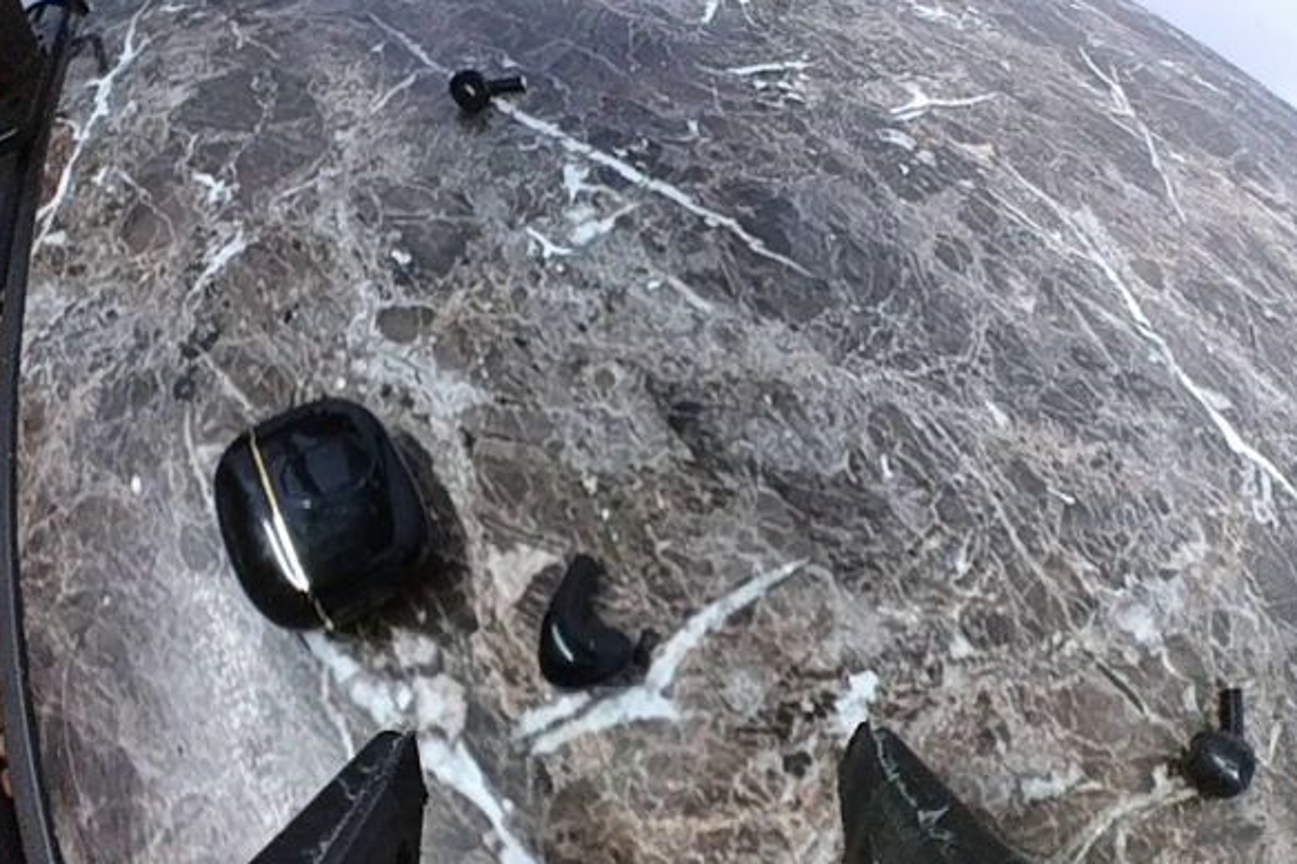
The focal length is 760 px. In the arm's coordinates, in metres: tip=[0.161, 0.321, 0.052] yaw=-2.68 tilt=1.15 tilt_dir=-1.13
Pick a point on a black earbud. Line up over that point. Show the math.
Black earbud: pixel (469, 89)
Going straight down, the gripper lands at: (624, 818)
Offset right in the image ≈ -0.061 m
Offset up in the image ≈ 0.247 m
Image right, in the arm's axes = (cos(yaw), sin(yaw)) = (cos(-2.68), sin(-2.68)) = (-0.895, -0.445)
Image up, in the arm's axes = (-sin(yaw), cos(yaw)) = (0.445, -0.895)
Move = offset right × image right + offset up × image up = -0.061 × (-0.895, -0.445) + 0.247 × (0.445, -0.895) = (0.165, -0.194) m
Target = tip + move = (0.161, 0.321) + (0.165, -0.194) = (0.326, 0.127) m
Distance to move = √(0.165² + (-0.194)²) = 0.255 m
Lined up before moving (within 0.02 m)? 0.255 ≥ 0.02, so no
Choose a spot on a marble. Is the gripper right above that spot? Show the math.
Marble: pixel (880, 296)
Going straight down, the gripper lands at: (624, 818)
Offset right in the image ≈ 0.077 m
Offset up in the image ≈ 0.141 m
Image right, in the arm's axes = (cos(yaw), sin(yaw)) = (cos(-2.68), sin(-2.68)) = (-0.895, -0.445)
Image up, in the arm's axes = (-sin(yaw), cos(yaw)) = (0.445, -0.895)
Move = offset right × image right + offset up × image up = 0.077 × (-0.895, -0.445) + 0.141 × (0.445, -0.895) = (-0.006, -0.160) m
Target = tip + move = (0.161, 0.321) + (-0.006, -0.160) = (0.155, 0.161) m
Distance to move = √((-0.006)² + (-0.160)²) = 0.160 m
Lined up (within 0.02 m)? 0.160 ≥ 0.02, so no
